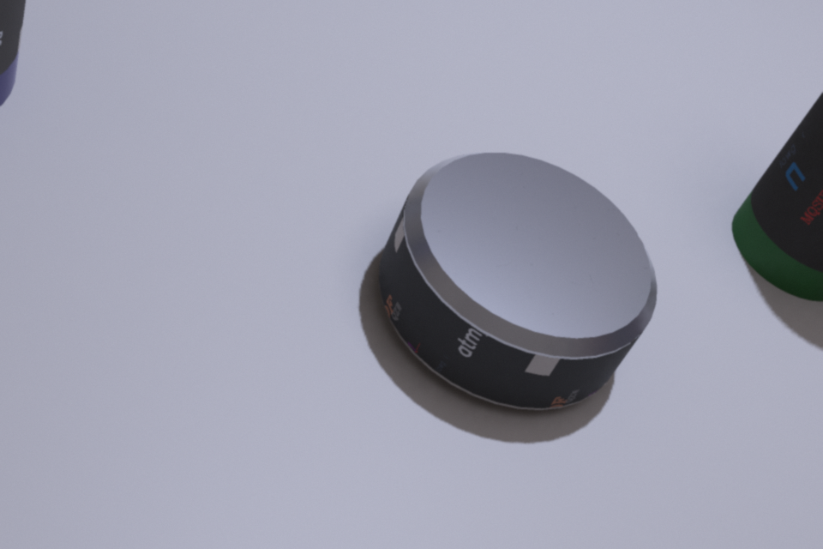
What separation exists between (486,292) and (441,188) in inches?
1.65

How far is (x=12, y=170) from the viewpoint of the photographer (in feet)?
1.295

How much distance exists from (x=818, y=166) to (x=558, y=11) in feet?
0.505

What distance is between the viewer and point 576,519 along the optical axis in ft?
1.231

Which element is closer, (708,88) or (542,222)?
(542,222)

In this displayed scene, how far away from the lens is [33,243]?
0.379 metres

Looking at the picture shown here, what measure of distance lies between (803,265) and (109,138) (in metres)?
0.250

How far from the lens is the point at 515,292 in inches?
14.91

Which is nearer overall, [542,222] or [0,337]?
[0,337]

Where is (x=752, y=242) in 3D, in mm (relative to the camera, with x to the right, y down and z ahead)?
(127, -12, 477)

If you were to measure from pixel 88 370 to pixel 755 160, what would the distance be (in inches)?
11.72

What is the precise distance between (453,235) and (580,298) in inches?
1.70

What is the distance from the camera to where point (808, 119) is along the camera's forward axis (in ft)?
1.488

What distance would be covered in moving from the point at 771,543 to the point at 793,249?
0.392ft

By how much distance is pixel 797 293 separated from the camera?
476 millimetres

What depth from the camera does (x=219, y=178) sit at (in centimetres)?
42.1

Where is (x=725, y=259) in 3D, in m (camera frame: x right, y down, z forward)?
(0.118, -0.006, 0.478)

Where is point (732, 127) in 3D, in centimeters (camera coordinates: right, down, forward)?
(13.5, -6.2, 53.8)

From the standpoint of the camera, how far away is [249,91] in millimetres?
455

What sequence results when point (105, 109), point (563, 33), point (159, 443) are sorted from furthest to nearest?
1. point (563, 33)
2. point (105, 109)
3. point (159, 443)

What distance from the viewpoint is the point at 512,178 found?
41.3 cm

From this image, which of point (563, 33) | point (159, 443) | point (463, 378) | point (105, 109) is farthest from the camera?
point (563, 33)
